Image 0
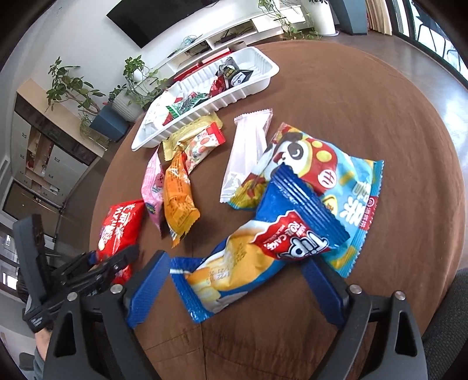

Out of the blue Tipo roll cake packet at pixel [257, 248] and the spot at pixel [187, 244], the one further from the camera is the spot at pixel [187, 244].
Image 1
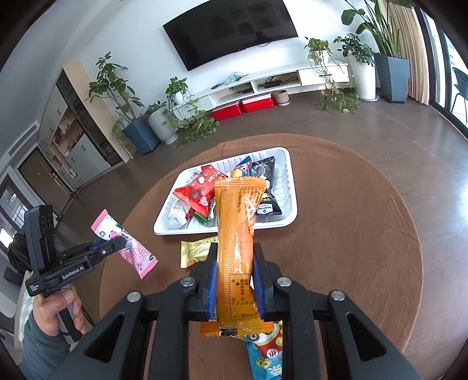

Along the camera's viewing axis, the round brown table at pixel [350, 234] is 21.6 cm out.
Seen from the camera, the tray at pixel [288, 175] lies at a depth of 29.8 cm.
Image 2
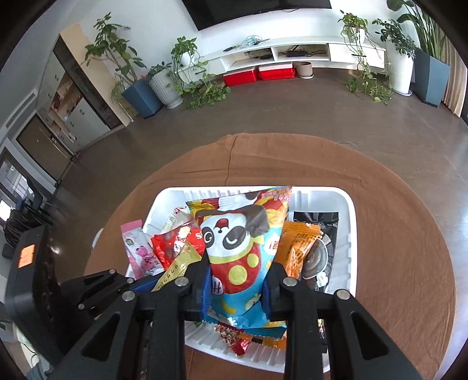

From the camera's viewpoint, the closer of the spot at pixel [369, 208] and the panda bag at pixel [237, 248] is the panda bag at pixel [237, 248].
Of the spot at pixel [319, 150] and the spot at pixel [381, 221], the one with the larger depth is the spot at pixel [319, 150].
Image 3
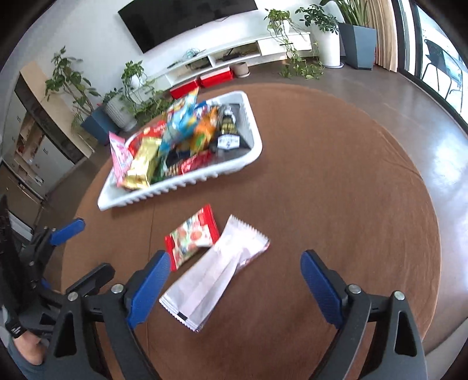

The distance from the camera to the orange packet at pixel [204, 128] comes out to 21.9 cm.
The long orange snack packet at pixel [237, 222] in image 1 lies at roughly 11.2 cm from the camera.
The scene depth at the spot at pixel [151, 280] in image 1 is 29.1 cm.
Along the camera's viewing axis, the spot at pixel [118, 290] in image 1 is 30.0 cm out.
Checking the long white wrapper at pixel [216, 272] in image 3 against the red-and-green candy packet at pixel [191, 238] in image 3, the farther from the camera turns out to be the red-and-green candy packet.
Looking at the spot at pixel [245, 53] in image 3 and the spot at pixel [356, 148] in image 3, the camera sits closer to the spot at pixel [356, 148] in image 3.
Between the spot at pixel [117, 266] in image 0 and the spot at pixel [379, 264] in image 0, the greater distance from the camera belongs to the spot at pixel [117, 266] in image 0.
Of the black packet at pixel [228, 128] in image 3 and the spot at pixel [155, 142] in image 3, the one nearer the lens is the black packet at pixel [228, 128] in image 3.
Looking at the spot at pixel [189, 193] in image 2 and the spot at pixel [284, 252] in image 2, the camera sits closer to the spot at pixel [284, 252] in image 2.
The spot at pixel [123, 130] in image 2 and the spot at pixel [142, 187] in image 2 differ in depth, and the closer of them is the spot at pixel [142, 187] in image 2.
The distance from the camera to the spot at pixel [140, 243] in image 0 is 20.7 cm.
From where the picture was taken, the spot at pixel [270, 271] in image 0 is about 10.1 cm away.
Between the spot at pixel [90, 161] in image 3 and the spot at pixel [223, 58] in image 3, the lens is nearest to the spot at pixel [223, 58] in image 3.
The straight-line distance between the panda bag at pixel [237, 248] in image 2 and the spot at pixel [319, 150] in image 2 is 22.9 cm.
